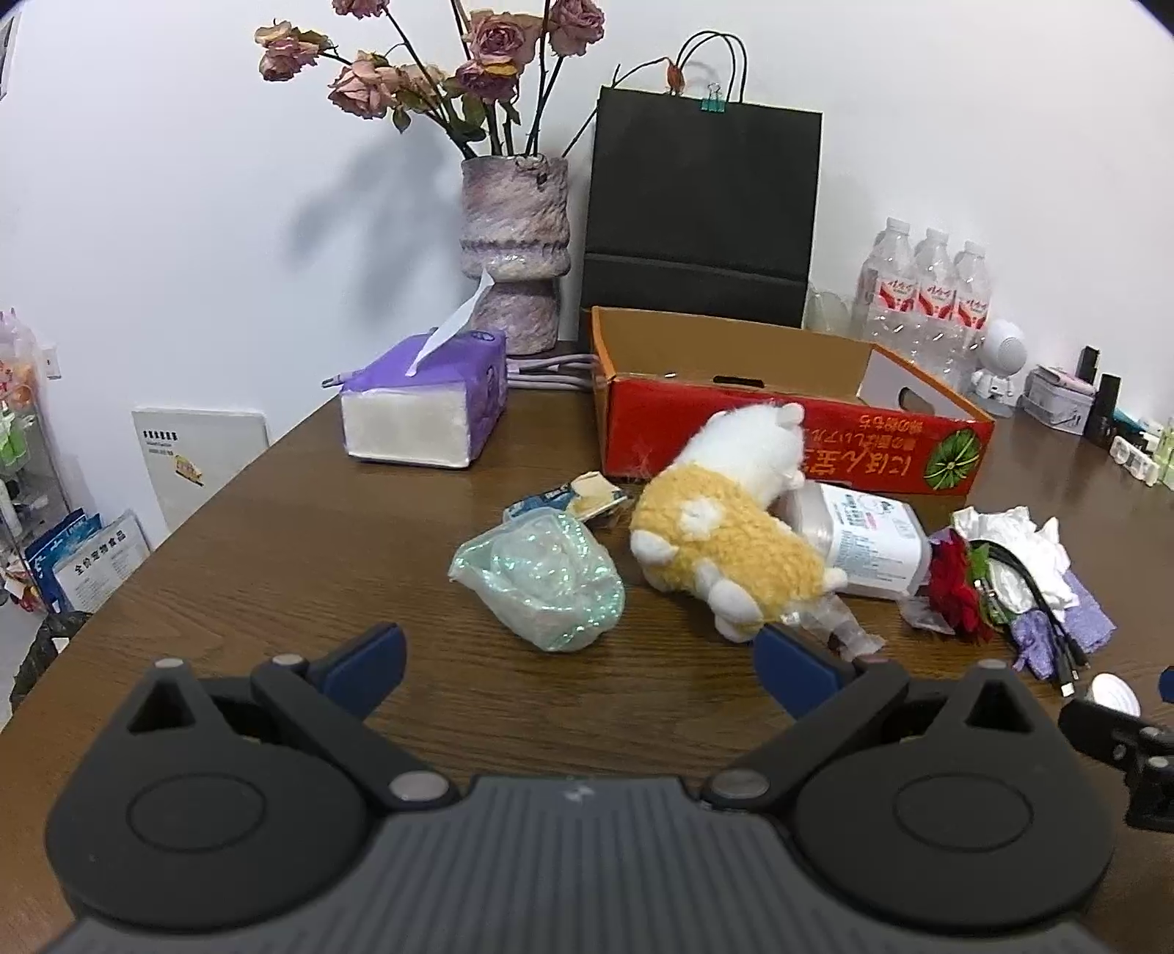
Can you estimate how wide the shiny greenish bag actually is? 6.9cm
Measure the white plastic bottle at pixel (874, 546) to the wooden table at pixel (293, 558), straight line. 33.2cm
From where the camera stands, is the wooden table or the red cardboard box closer? the wooden table
